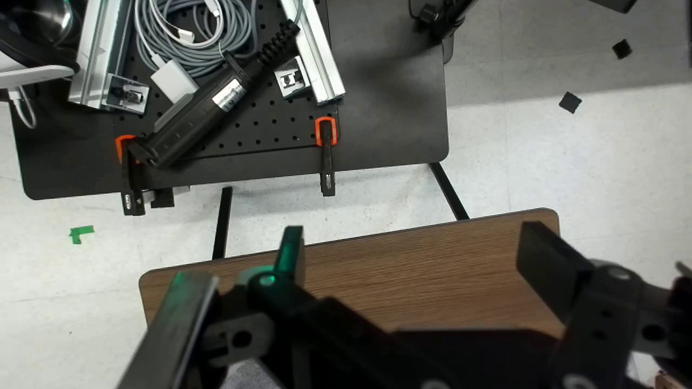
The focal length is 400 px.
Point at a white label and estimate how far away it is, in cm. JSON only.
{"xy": [229, 95], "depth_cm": 50.6}
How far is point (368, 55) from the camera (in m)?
0.551
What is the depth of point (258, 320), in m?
0.110
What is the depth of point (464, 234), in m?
0.579
